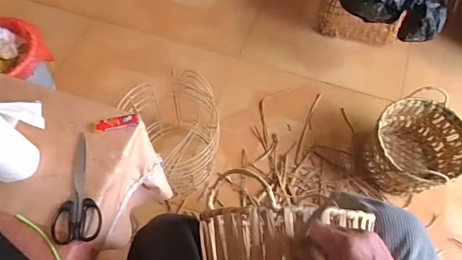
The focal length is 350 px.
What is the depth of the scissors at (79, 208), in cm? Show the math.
Edges: (85, 135), (52, 240)
True span across the line of sight ≈ 18.8 cm
Apparent span = √((85 − 52)² + (240 − 135)²) = 110 px
Depth = focal length × true span ÷ apparent span = 350 × 18.8 ÷ 110 = 59.8 cm
